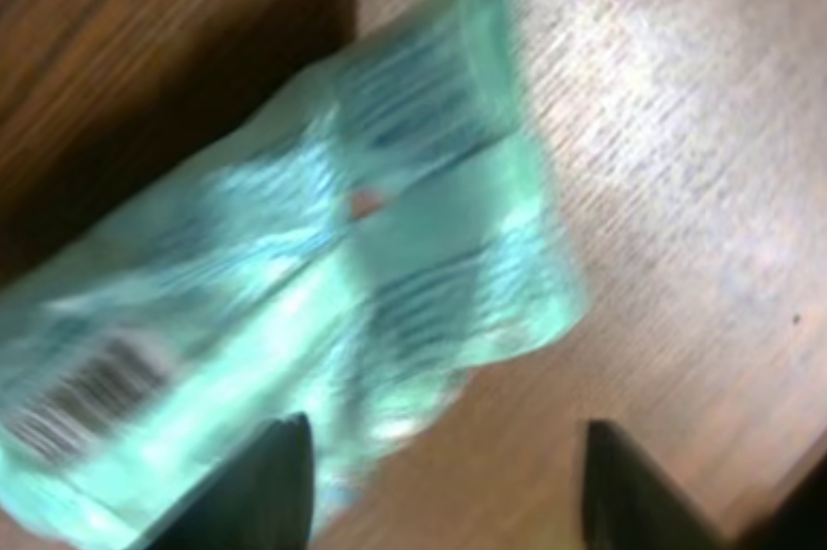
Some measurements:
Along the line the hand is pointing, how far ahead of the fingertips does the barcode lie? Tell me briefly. 1.2cm from the fingertips.
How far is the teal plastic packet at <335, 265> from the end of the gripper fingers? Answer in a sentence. That's about 4.2cm.
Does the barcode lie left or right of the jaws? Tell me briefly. Left!
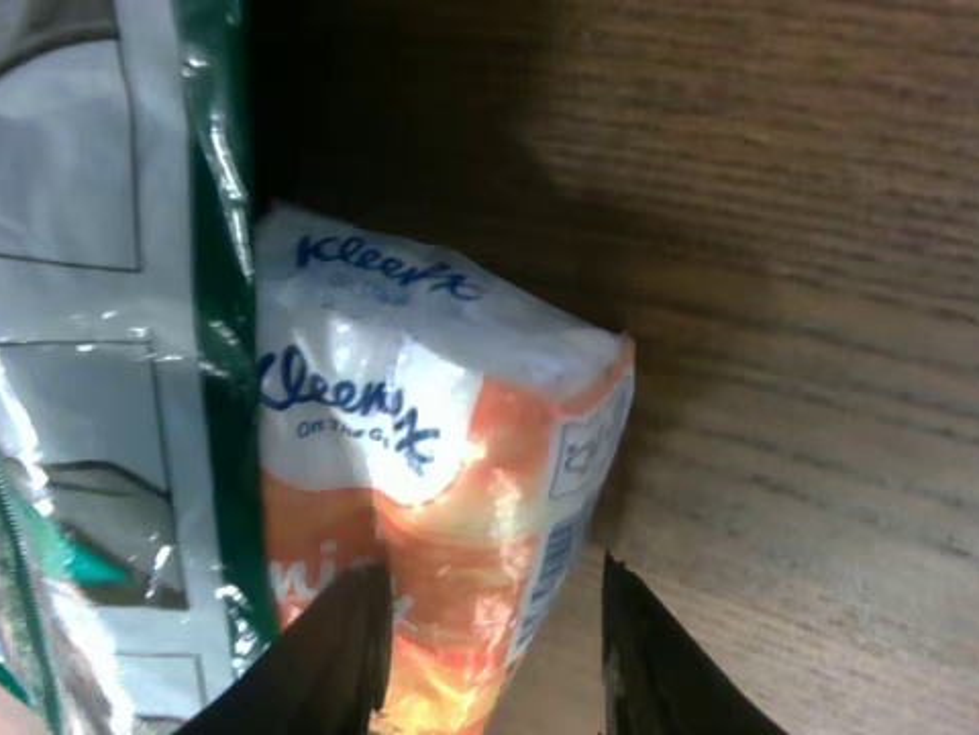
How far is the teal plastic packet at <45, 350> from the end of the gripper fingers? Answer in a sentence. That's about 6.4cm.
